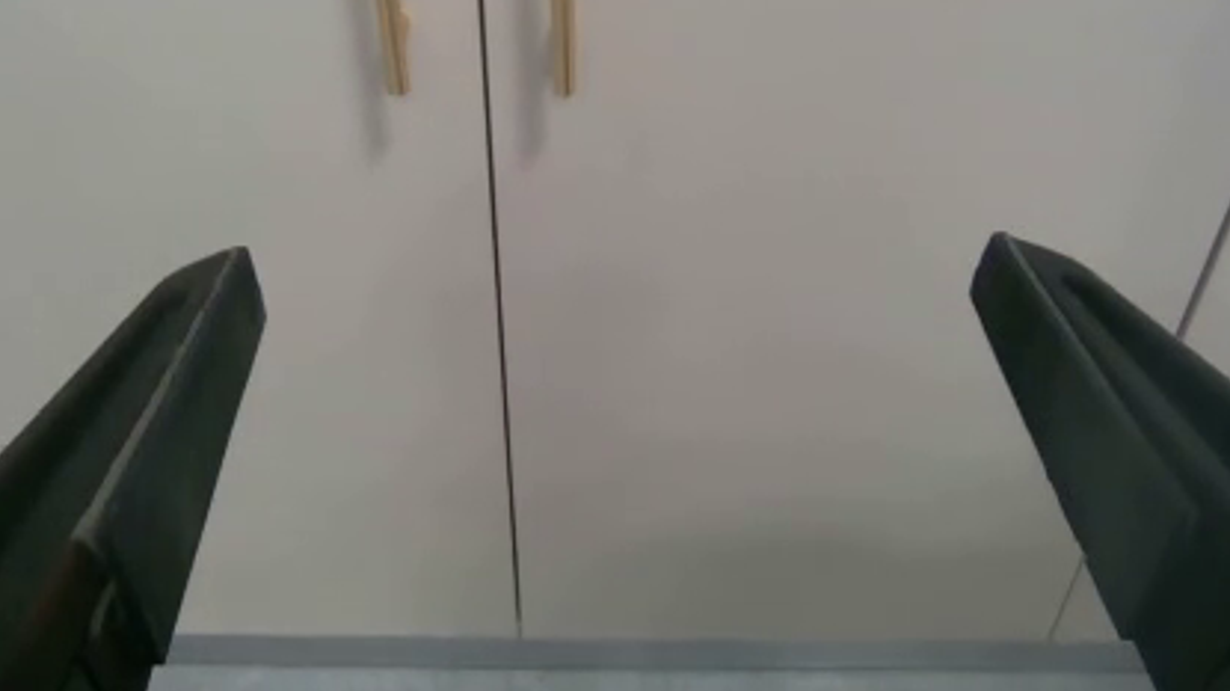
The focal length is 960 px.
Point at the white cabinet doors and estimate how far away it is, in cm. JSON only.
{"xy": [792, 217], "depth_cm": 52.6}
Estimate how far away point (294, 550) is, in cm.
67.9
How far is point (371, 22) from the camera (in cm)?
46.7
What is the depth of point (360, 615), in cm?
71.8
